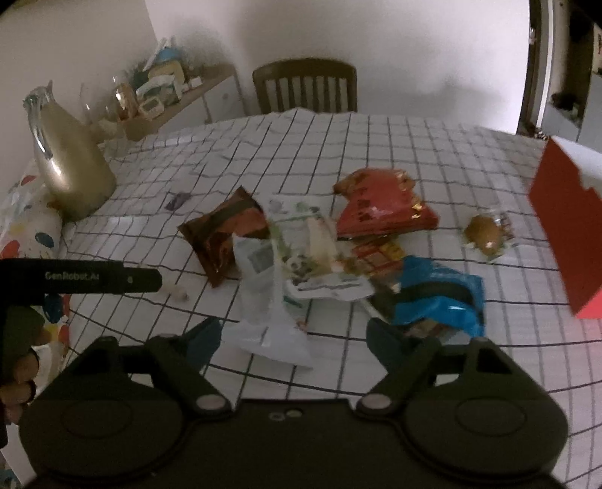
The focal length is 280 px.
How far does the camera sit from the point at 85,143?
0.398 meters

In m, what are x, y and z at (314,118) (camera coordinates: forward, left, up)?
(0.523, -0.040, 0.283)

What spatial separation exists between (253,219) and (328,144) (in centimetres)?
23.6

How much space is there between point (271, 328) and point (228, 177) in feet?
0.949

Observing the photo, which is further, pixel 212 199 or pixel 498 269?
pixel 212 199

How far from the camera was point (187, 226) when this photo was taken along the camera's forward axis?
29.6cm

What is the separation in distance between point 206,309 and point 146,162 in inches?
17.72

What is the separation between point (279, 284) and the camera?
223 mm

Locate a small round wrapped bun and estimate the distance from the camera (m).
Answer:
(485,232), 0.244 m

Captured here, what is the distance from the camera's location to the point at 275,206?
0.320 meters

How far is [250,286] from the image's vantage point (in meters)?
0.268

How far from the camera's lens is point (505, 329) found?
0.649 ft

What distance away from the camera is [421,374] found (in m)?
0.067

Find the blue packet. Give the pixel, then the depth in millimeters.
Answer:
[436,296], 185 millimeters

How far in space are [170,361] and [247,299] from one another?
0.194 m

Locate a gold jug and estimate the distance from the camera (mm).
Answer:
[63,165], 369 mm

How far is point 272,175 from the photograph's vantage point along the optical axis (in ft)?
1.329

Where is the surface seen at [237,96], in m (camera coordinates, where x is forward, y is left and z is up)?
(1.061, 0.251, 0.698)

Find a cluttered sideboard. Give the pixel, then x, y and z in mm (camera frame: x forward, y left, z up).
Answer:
[181, 97], at (784, 386, 539)

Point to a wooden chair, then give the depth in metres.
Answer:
(304,87), 1.010 metres

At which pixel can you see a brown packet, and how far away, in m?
[226, 232], 0.276 m

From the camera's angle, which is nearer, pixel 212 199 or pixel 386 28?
pixel 212 199

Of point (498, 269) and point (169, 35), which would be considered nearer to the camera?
point (498, 269)
